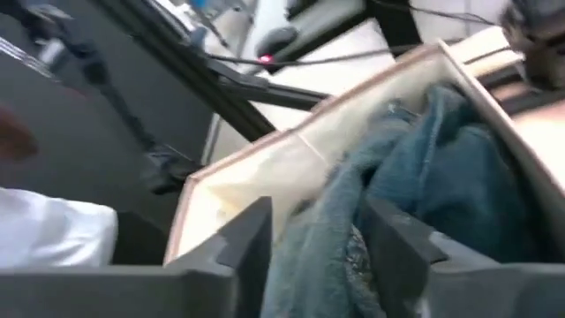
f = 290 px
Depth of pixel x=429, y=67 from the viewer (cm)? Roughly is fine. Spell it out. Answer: Twenty-one centimetres
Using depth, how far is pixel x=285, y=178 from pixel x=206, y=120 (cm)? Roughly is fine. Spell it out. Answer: Two hundred thirty-nine centimetres
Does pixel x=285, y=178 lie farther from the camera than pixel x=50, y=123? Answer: No
